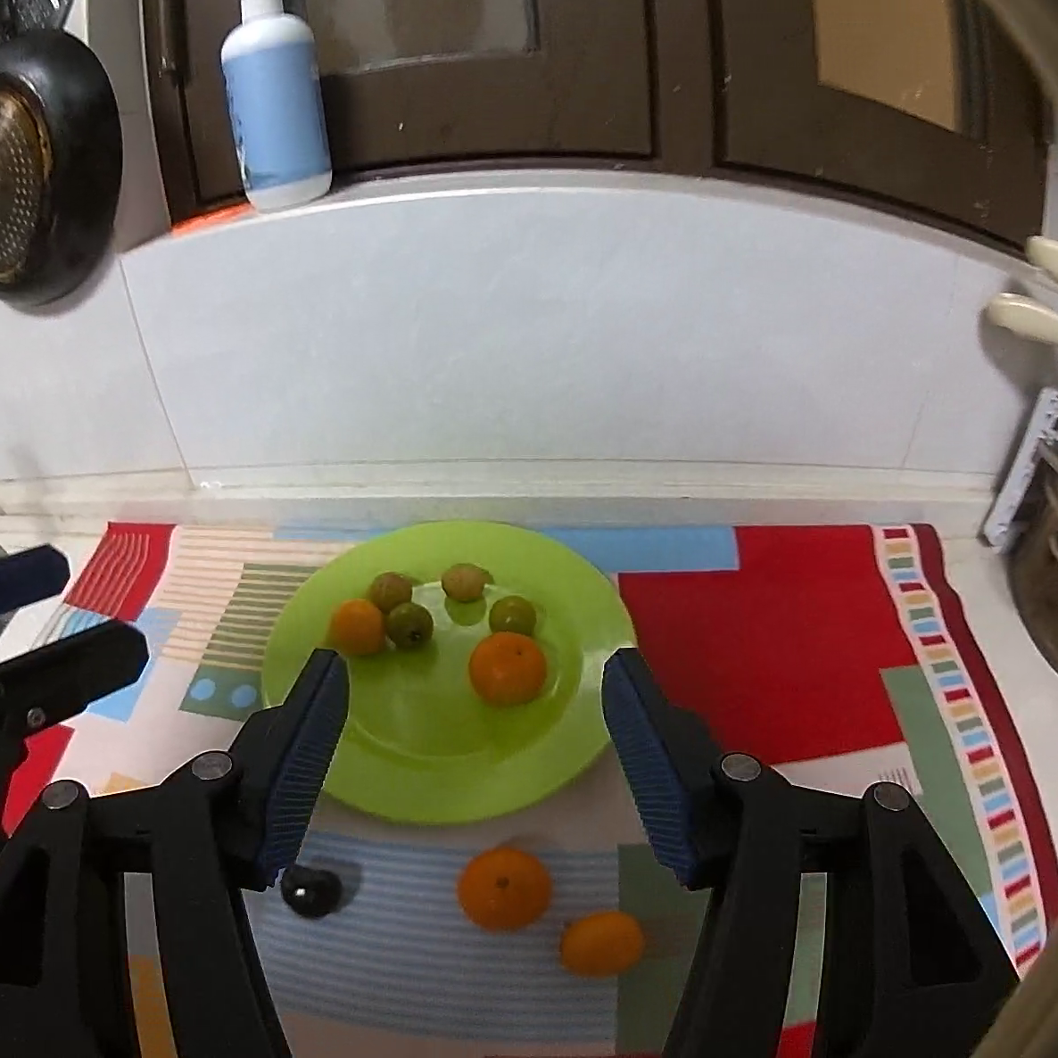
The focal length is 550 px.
Before the grasp: does the smaller orange at (504, 665) fit within a 6cm grip aperture? Return a boolean.
true
Which is the more distant of the green plate at (425, 754) and the larger orange at (504, 887)?
the green plate
